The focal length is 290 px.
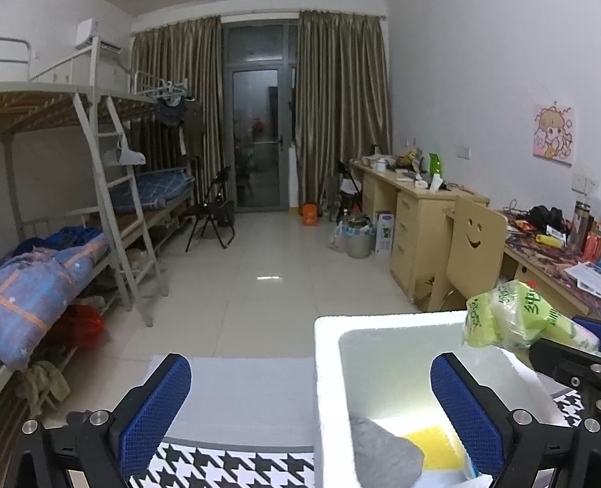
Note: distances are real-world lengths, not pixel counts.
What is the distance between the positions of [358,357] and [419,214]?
5.184 feet

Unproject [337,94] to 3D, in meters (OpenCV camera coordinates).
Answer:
(0.434, -1.866, 3.247)

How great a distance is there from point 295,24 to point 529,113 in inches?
121.41

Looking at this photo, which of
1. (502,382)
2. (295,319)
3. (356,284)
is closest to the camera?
(502,382)

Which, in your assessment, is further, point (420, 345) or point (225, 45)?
point (225, 45)

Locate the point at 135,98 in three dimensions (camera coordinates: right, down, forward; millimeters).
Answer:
(-1268, -1155, 1786)

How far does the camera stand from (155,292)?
1982 millimetres

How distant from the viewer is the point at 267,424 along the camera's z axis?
297mm

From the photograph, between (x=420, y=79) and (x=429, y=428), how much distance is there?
10.040 ft

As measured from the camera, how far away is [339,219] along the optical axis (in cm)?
301.7

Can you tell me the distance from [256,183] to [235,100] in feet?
3.781

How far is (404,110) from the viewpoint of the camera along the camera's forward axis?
9.590ft

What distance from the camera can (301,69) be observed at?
3.100 m

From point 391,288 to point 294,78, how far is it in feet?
9.298

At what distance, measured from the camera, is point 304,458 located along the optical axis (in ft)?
0.827

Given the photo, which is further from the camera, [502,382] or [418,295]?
[418,295]

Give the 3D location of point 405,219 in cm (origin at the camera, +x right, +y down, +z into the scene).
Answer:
(70.4, -17.3, 187.7)

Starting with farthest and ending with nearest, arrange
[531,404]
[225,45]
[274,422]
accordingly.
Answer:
1. [225,45]
2. [274,422]
3. [531,404]

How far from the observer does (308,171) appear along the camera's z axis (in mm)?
3517

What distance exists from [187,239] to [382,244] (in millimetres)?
2000

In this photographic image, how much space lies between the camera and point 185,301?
74.14 inches

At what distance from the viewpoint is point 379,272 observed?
225.9 cm

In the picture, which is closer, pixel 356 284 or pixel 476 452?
pixel 476 452
